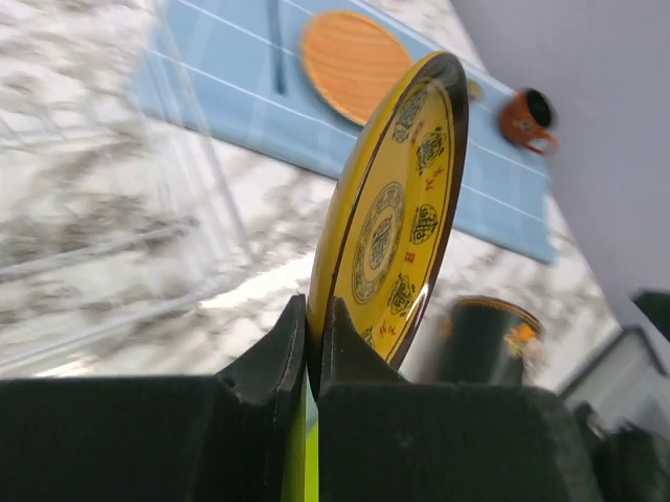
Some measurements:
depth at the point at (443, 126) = 192 millimetres
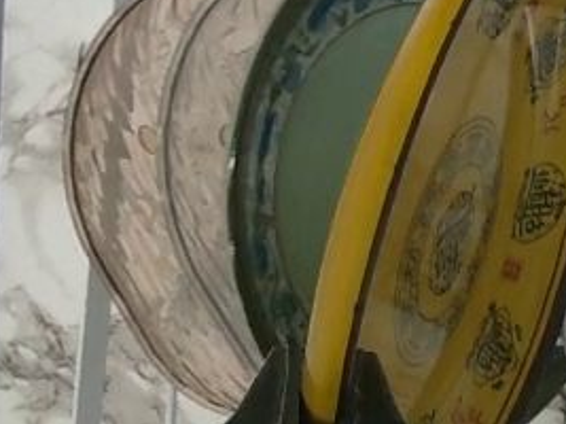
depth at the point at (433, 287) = 186 millimetres
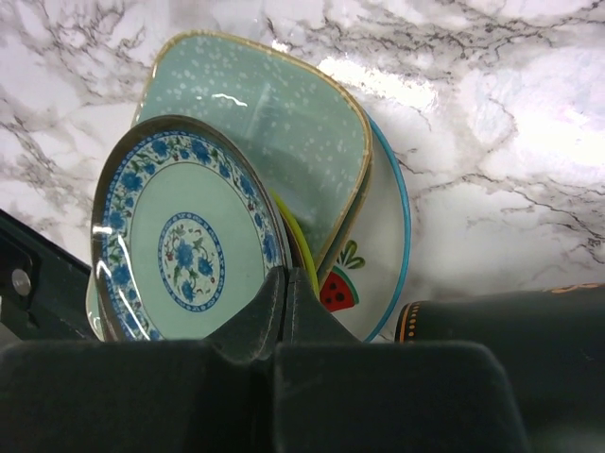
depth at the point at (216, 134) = 168 millimetres
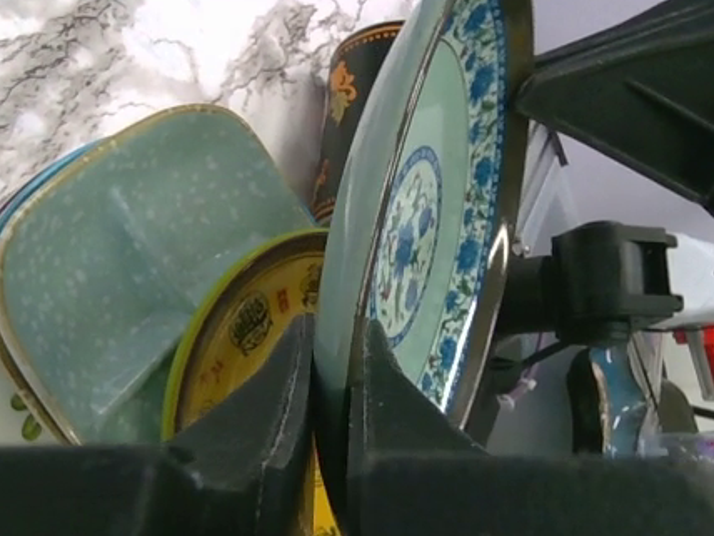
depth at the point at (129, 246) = 227 millimetres
